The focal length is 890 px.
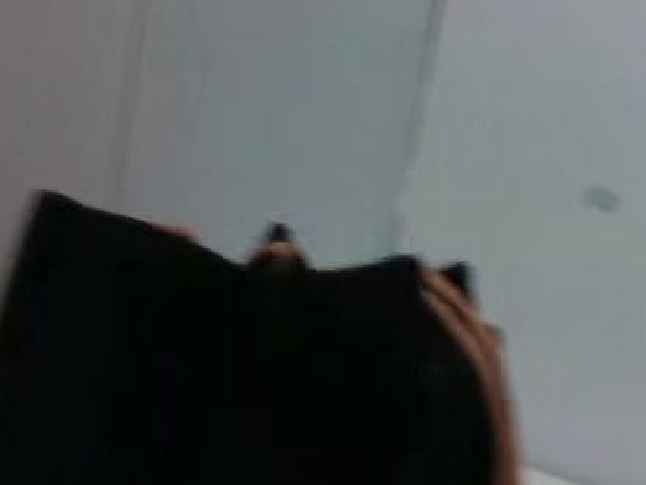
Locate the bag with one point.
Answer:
[189, 413]

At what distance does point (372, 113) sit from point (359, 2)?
10.2 centimetres

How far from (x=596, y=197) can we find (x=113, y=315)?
59.6cm

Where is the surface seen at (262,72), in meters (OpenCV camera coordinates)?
(-0.046, -0.131, 0.687)

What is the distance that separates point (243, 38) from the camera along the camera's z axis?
0.665m

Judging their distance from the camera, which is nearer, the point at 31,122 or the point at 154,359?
the point at 154,359

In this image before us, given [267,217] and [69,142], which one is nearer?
[69,142]

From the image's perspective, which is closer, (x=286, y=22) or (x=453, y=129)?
(x=286, y=22)

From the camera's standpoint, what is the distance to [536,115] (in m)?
0.818

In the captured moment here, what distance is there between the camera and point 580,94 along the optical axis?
801mm

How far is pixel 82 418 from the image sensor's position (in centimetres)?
27.6

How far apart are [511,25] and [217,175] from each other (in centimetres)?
34.1

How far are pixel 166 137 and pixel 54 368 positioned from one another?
0.363 meters

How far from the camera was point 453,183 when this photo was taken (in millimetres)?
849

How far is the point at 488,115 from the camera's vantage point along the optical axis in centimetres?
83.9

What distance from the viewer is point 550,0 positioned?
81.9 cm

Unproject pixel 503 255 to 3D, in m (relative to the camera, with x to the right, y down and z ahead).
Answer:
(0.167, 0.012, 0.823)

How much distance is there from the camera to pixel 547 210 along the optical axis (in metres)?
0.808
